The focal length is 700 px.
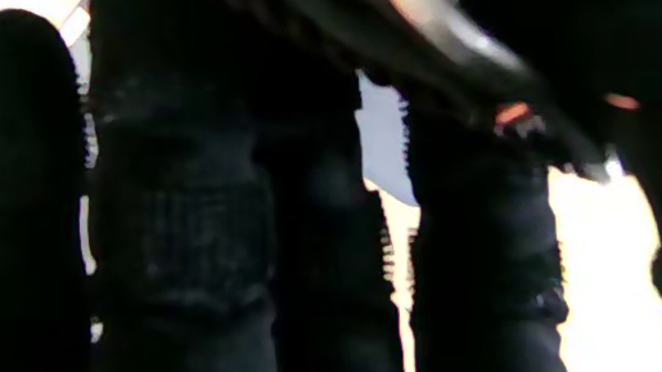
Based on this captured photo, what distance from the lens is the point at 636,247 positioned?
53.8 cm

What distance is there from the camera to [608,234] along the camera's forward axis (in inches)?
20.76

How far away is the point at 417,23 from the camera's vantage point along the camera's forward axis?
7.9 centimetres

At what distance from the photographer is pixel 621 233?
0.53 meters

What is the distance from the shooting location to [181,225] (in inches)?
3.25
